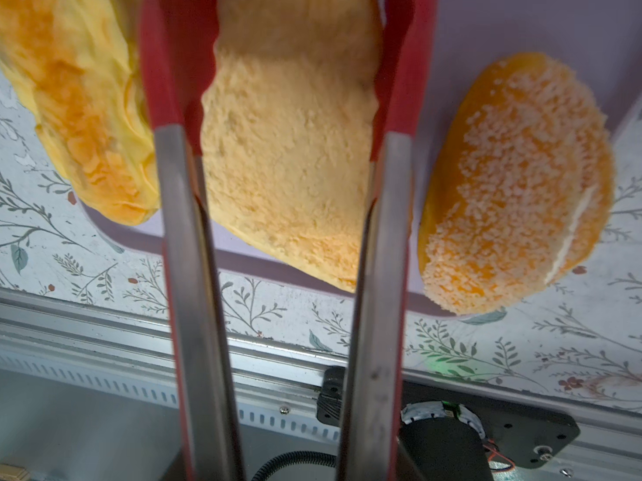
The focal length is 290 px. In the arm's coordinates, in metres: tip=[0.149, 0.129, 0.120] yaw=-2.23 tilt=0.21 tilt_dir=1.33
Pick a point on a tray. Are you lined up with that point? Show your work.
Tray: pixel (613, 38)
Where the gripper would land: (314, 281)
Error right in the image ≈ 0.111 m
Error up in the image ≈ 0.099 m
Image right, in the arm's axes = (cos(yaw), sin(yaw)) = (cos(-2.23), sin(-2.23)) = (-0.612, -0.790)
Image up, in the arm's axes = (-sin(yaw), cos(yaw)) = (0.790, -0.612)
Move = error right × image right + error up × image up = 0.111 × (-0.612, -0.790) + 0.099 × (0.790, -0.612) = (0.010, -0.148) m
Goal = tip + move = (0.149, 0.129) + (0.010, -0.148) = (0.159, -0.019) m
Length of the move = √(0.010² + (-0.148)²) = 0.148 m
Lined up (within 0.02 m)? 0.148 ≥ 0.02, so no
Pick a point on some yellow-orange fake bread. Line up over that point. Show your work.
Yellow-orange fake bread: pixel (520, 187)
Where the gripper would land: (314, 281)
Error right in the image ≈ 0.072 m
Error up in the image ≈ 0.056 m
Image right, in the arm's axes = (cos(yaw), sin(yaw)) = (cos(-2.23), sin(-2.23)) = (-0.612, -0.790)
Image up, in the arm's axes = (-sin(yaw), cos(yaw)) = (0.790, -0.612)
Move = error right × image right + error up × image up = 0.072 × (-0.612, -0.790) + 0.056 × (0.790, -0.612) = (0.000, -0.091) m
Goal = tip + move = (0.149, 0.129) + (0.000, -0.091) = (0.149, 0.038) m
Length of the move = √(0.000² + (-0.091)²) = 0.091 m
Lined up before moving (within 0.02 m)? 0.091 ≥ 0.02, so no
